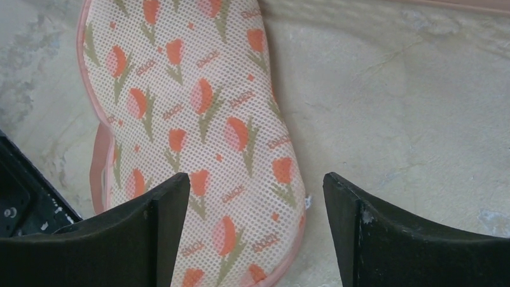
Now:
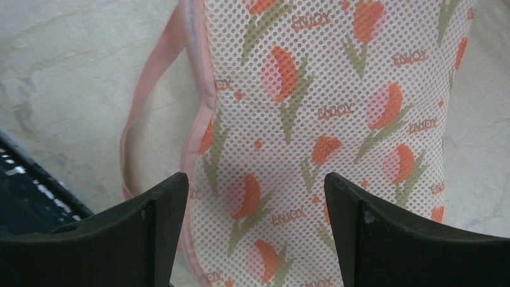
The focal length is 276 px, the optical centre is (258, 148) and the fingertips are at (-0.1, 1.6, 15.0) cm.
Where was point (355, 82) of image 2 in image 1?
[179, 89]
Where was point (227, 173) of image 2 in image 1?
[124, 171]
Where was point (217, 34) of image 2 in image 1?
[99, 94]
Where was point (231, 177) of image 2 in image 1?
[127, 173]
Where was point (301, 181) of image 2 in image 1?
[169, 166]
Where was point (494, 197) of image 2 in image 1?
[400, 145]
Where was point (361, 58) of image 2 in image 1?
[178, 73]
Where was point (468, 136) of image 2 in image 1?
[337, 96]
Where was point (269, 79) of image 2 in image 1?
[132, 107]
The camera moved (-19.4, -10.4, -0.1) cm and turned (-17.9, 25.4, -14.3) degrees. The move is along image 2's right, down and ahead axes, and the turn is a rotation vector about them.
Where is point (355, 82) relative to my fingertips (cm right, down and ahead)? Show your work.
In image 1: (179, 89)
Lens distortion: small
Corrected for the turn = (179, 89) rotated by (17.9, -25.4, 14.3) degrees = (27, -94)
Shift in x = 27 − 355 = -328 px
Pixels from centre = 27 − 258 = -231 px
Depth = (focal length × move right − pixels from centre × move ahead) / shift = (276 × (-19.4) − (-231) × (-0.1)) / (-328) = (-5354.4 − 23.1) / (-328) = -5377.5 / (-328) = 16.4 cm
Right of the camera = (x − centre x) × depth / focal length = (355 − 258) × 16.4 / 276 = 5.8 cm
Down from the camera = (y − centre y) × depth / focal length = (82 − 148) × 16.4 / 276 = -3.9 cm
Offset = (right, down, depth) − fingertips = (5.8, -3.9, 16.4) − (-0.1, 1.6, 15.0) = (5.9, -5.5, 1.4) cm
Between the fingers? no
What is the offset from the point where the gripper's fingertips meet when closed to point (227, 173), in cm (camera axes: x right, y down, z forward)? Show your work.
In image 1: (124, 171)
Lens distortion: small
Corrected for the turn = (124, 171) rotated by (17.9, -25.4, 14.3) degrees = (-91, 0)
Shift in x = -91 − 227 = -318 px
Pixels from centre = -91 − 258 = -349 px
Depth = (focal length × move right − pixels from centre × move ahead) / shift = (276 × (-19.4) − (-349) × (-0.1)) / (-318) = (-5354.4 − 34.9) / (-318) = -5389.3 / (-318) = 16.9 cm
Right of the camera = (x − centre x) × depth / focal length = (227 − 258) × 16.9 / 276 = -1.9 cm
Down from the camera = (y − centre y) × depth / focal length = (173 − 148) × 16.9 / 276 = 1.5 cm
Offset = (right, down, depth) − fingertips = (-1.9, 1.5, 16.9) − (-0.1, 1.6, 15.0) = (-1.8, -0.1, 1.9) cm
Between the fingers? maybe
